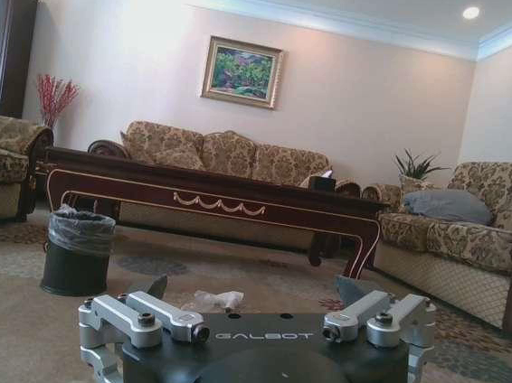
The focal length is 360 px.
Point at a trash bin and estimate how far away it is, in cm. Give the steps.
Location: (80, 235)
Edge pixels: (47, 247), (109, 256)
Span in pixels = sqrt((109 - 47)^2 + (256 - 247)^2) = 63 px
Physical span: about 20.6 cm
Distance from the camera = focal length * physical span / span in pixels = 360 * 20.6 / 63 = 117.7 cm
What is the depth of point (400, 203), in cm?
256.7
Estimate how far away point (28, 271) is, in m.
1.38
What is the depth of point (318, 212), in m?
1.78
